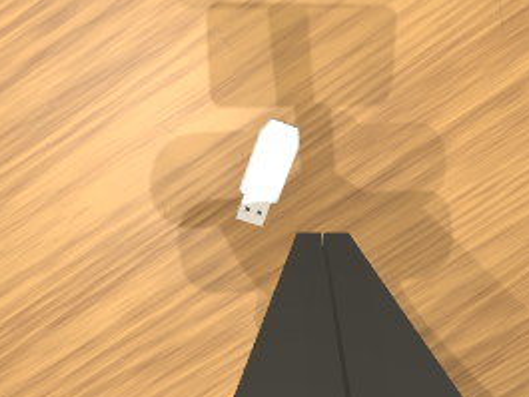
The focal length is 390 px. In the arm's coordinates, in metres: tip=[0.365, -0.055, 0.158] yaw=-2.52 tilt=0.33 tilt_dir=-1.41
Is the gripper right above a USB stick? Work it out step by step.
USB stick: pixel (266, 170)
Spot straight below the gripper: (284, 180)
Offset right in the picture ≈ -0.009 m
Offset up in the picture ≈ 0.006 m
Picture right, in the arm's axes = (cos(yaw), sin(yaw)) = (cos(-2.52), sin(-2.52)) = (-0.813, -0.582)
Picture up, in the arm's axes = (-sin(yaw), cos(yaw)) = (0.582, -0.813)
Move = offset right * picture right + offset up * picture up = -0.009 * (-0.813, -0.582) + 0.006 * (0.582, -0.813) = (0.011, 0.000) m
New position = tip + move = (0.365, -0.055) + (0.011, 0.000) = (0.376, -0.055) m
Distance to move = sqrt(0.011^2 + 0.000^2) = 0.011 m
Lined up (within 0.02 m)? 0.011 < 0.02, so yes
